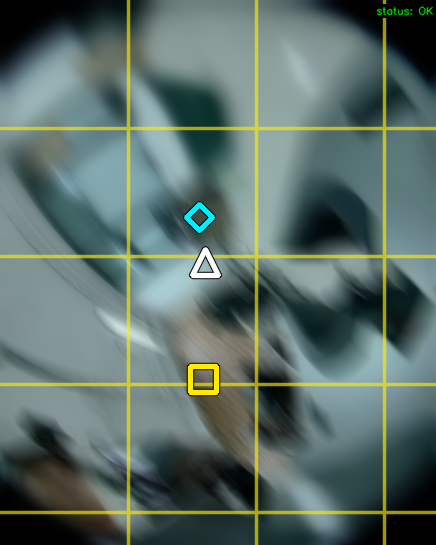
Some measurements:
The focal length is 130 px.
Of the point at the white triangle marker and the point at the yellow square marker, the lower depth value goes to the point at the yellow square marker.
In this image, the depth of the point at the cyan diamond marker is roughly 1.64 m.
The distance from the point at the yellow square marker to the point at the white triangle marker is 2.36 m.
